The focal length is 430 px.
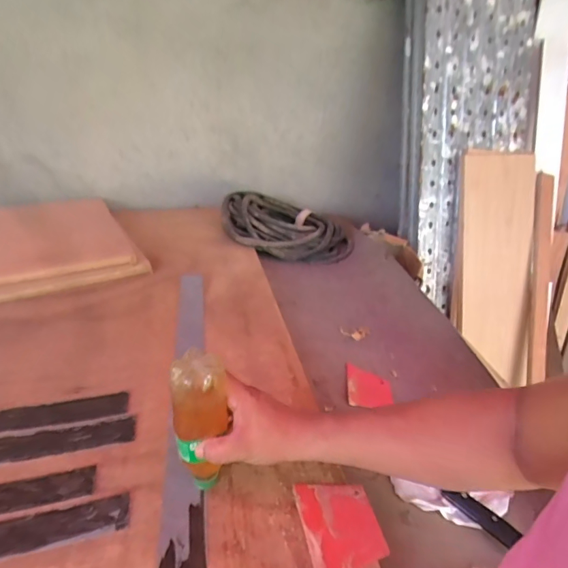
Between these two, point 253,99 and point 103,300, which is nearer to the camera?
point 103,300

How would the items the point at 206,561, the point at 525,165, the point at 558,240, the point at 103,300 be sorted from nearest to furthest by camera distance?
1. the point at 206,561
2. the point at 103,300
3. the point at 525,165
4. the point at 558,240

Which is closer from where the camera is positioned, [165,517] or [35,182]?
[165,517]

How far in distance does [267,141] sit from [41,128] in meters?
0.66

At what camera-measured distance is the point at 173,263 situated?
3.414 ft

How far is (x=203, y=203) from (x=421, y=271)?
0.74 metres

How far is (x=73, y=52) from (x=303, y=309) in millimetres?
921

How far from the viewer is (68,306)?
2.764 feet

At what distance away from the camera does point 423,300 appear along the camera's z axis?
916 millimetres

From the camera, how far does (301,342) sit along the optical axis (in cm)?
79.9

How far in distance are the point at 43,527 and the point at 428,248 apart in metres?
1.11

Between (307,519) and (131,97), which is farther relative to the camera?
(131,97)

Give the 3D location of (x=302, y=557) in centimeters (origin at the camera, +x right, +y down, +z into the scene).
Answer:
(1.9, 28.2, 44.3)

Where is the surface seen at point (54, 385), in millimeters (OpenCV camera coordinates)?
(-355, 157, 665)

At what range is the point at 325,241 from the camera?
45.59 inches

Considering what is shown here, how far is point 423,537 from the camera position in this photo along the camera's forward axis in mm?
516

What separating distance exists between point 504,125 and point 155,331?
107.6 cm

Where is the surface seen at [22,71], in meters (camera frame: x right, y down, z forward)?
(-0.684, -0.556, 1.123)

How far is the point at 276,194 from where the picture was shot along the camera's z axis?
1.51 meters

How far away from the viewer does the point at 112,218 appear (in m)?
1.18

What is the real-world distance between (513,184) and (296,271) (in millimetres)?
667

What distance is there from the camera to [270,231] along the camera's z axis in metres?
1.15

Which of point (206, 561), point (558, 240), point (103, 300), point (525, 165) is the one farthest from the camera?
point (558, 240)
